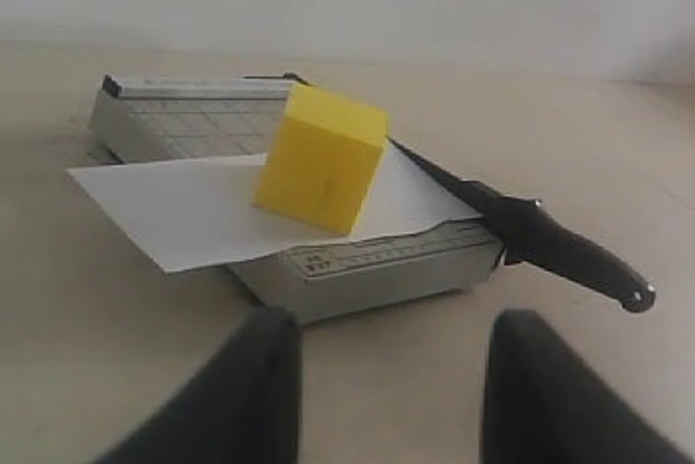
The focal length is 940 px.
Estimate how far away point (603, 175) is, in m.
0.931
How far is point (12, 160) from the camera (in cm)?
57.4
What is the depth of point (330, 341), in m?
0.521
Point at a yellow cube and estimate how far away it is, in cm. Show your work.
Pixel: (328, 140)
Endpoints: (302, 221), (345, 96)
Apparent size = sqrt((345 - 302)^2 + (221 - 96)^2) = 132 px
Physical size: about 8.0 cm
Depth = focal length * physical size / apparent size = 940 * 8.0 / 132 = 57.0 cm
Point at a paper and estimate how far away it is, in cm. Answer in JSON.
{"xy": [189, 211], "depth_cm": 51.7}
